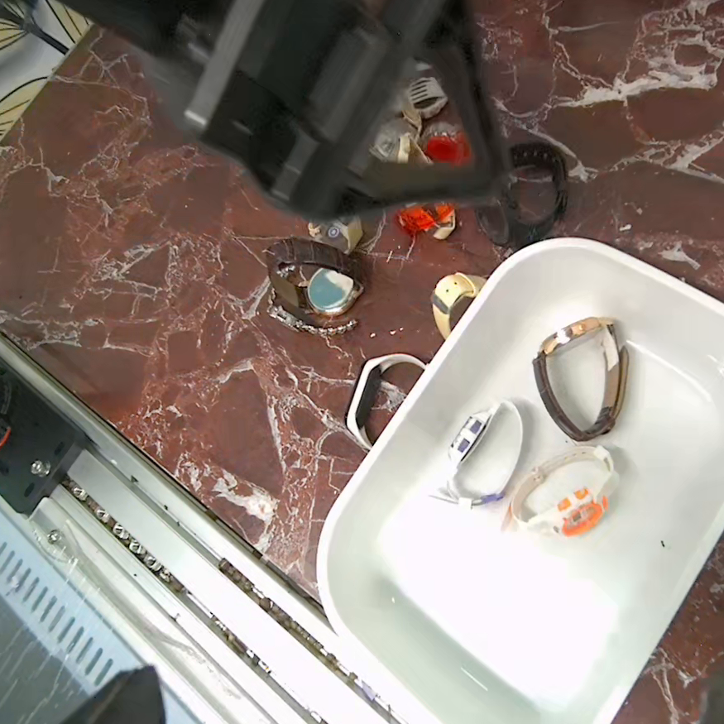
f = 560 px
<question>Which half of the frame is the better place to drop a tool that must not touch the white rubber-strapped watch at (575, 510), right or left?</question>
<answer>left</answer>
<question>With y growing downward, would a filter keeping objects whose y is greater than the y of the brown-strapped watch at (596, 328) keep the white rubber-strapped watch at (575, 510)?</question>
<answer>yes</answer>
<question>To centre the brown-strapped watch at (596, 328) by trimming the frame, which side should I trim, left or right?</question>
<answer>left</answer>
<question>Is the brown-strapped watch at (596, 328) lost if only the left half of the frame is kept?</question>
<answer>yes</answer>
